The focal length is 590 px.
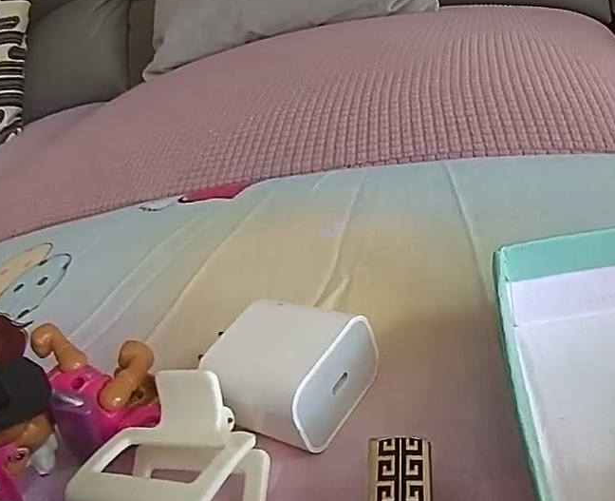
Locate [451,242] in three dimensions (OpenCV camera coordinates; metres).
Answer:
(0.057, -0.004, 0.230)

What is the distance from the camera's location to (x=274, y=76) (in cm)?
55.6

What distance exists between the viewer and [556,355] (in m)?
0.164

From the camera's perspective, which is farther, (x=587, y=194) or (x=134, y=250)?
(x=134, y=250)

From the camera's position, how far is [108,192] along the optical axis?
0.460m

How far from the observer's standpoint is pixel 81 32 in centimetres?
100.9

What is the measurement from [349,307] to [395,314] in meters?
0.019

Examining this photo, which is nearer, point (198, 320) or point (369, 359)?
point (369, 359)

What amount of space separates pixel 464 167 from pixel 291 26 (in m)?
0.515

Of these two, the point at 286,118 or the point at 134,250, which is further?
the point at 286,118

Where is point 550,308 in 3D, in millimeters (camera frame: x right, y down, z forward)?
(77, 16, 175)

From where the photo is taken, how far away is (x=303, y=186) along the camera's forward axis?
1.049 ft

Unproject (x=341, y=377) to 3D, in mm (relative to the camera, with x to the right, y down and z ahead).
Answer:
(10, 38, 170)

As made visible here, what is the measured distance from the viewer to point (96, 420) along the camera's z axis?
174 millimetres

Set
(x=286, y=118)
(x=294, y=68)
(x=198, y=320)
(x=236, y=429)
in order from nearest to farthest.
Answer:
(x=236, y=429) → (x=198, y=320) → (x=286, y=118) → (x=294, y=68)

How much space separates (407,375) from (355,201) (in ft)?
0.403

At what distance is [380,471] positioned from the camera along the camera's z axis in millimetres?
123

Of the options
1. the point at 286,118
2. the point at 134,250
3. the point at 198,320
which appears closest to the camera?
the point at 198,320

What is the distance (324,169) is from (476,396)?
0.780ft

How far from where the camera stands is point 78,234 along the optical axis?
14.66 inches

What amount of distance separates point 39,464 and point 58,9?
1118mm

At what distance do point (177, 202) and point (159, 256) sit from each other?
0.230 ft

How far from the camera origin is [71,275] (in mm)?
320
